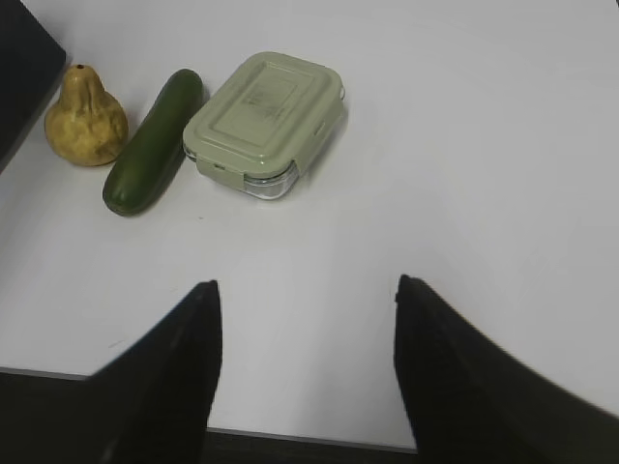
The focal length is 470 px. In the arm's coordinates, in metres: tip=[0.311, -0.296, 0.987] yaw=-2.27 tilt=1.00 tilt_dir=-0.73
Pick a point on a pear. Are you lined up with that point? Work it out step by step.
Pear: pixel (86, 120)
Where the gripper would land if lowered straight down: (288, 443)
Offset right in the picture ≈ -0.176 m
Offset up in the picture ≈ 0.252 m
Picture right, in the arm's axes = (cos(yaw), sin(yaw)) = (cos(-2.27), sin(-2.27)) = (-0.644, -0.765)
Picture up, in the arm's axes = (-sin(yaw), cos(yaw)) = (0.765, -0.644)
Move = offset right × picture right + offset up × picture up = -0.176 × (-0.644, -0.765) + 0.252 × (0.765, -0.644) = (0.306, -0.028) m
Goal = tip + move = (0.311, -0.296) + (0.306, -0.028) = (0.617, -0.324) m
Length of the move = √(0.306² + (-0.028)²) = 0.307 m
Lined up (within 0.02 m)? 0.307 ≥ 0.02, so no
